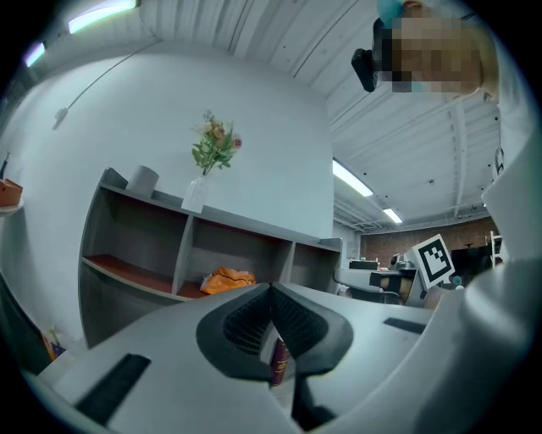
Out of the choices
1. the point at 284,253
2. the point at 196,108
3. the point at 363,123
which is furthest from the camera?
the point at 363,123

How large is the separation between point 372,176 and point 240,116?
2556 mm

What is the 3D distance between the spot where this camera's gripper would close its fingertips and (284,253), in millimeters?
332

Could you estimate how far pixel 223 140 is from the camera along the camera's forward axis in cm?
33.8

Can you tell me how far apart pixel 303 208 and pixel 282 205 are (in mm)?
122

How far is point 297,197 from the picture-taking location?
0.621 m

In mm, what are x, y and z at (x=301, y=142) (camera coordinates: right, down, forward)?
(181, -462, 719)

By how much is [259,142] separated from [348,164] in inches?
81.64

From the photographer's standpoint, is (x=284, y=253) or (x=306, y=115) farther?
(x=306, y=115)

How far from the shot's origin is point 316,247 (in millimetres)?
503

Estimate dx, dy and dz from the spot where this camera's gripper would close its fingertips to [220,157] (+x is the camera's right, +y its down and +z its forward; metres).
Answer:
(-0.170, -0.244, 0.258)

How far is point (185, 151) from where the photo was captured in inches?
17.07

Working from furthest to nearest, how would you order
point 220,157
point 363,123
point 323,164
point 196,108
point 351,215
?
point 351,215 > point 363,123 > point 323,164 > point 196,108 > point 220,157

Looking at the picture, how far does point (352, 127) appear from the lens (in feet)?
4.540

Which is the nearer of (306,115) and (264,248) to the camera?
(264,248)

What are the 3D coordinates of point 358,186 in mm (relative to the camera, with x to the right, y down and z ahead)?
(1388, -486, 1792)

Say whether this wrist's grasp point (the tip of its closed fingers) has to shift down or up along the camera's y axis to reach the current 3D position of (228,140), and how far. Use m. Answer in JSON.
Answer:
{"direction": "up", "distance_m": 0.286}

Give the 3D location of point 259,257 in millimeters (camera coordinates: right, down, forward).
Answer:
(-48, 157, 485)

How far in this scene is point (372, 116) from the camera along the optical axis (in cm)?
113.3

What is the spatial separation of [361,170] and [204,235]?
2639 mm

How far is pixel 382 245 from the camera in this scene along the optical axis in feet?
10.687

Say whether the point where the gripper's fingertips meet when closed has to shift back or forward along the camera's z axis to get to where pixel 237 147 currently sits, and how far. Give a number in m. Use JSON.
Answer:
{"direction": "forward", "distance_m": 0.252}

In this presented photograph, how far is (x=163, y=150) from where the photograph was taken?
0.394m

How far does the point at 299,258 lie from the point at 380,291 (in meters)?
0.438

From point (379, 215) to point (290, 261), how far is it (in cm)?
412.2

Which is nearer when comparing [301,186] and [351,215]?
[301,186]

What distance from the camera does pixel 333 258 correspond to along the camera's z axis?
52.6 cm
